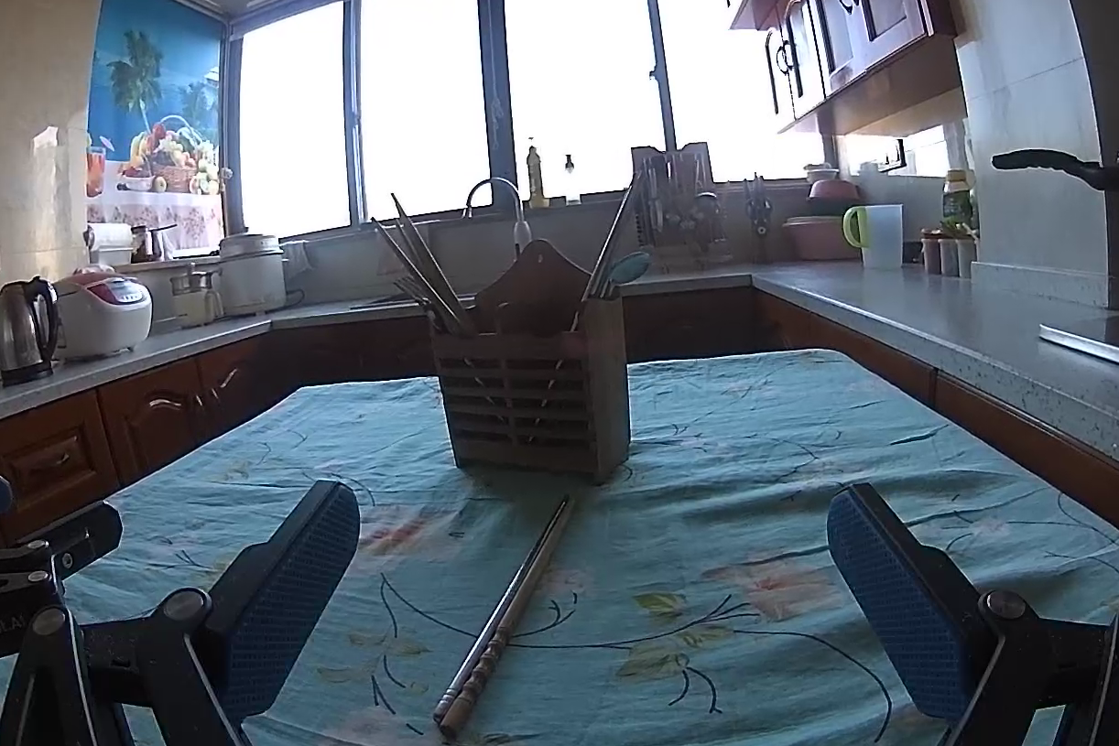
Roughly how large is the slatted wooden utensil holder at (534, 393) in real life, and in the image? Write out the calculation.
True span ≈ 18.4 cm
Edges: (522, 251), (537, 468)
Span in the image = √((537 - 522)² + (468 - 251)²) = 218 px
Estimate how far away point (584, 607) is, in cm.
25.9
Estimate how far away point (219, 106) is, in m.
2.09
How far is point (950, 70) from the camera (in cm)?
96.4
